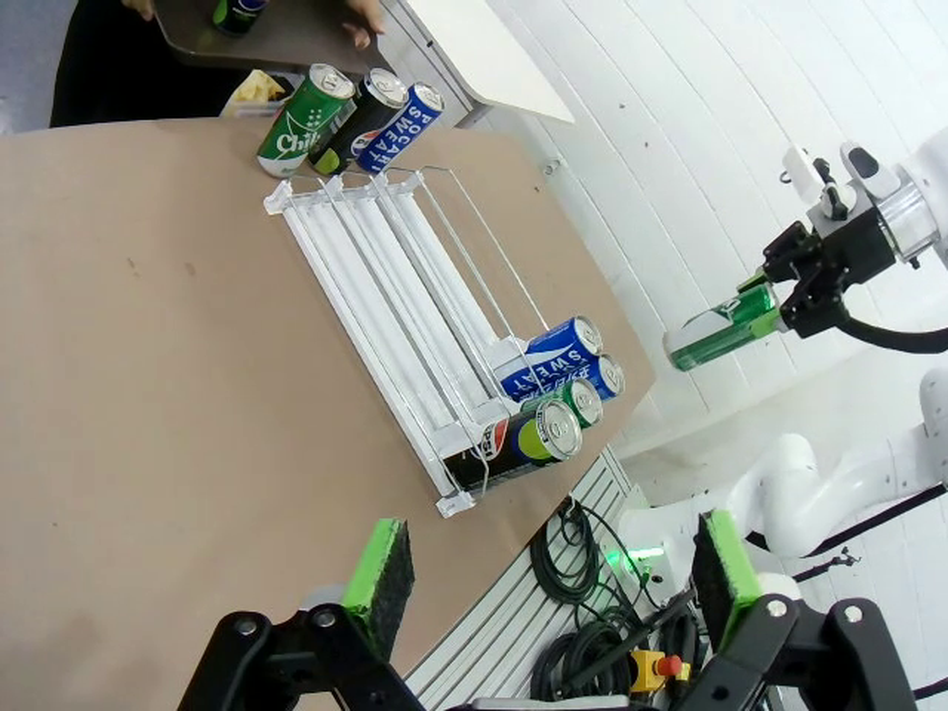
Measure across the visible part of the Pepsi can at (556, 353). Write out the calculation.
True span ~ 13.2 cm
Opposite edges: (504, 387), (596, 328)
Span in the image = sqrt((596 - 504)**2 + (387 - 328)**2) = 109 px
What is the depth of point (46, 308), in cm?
31.5
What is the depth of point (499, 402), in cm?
56.7
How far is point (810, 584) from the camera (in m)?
1.745
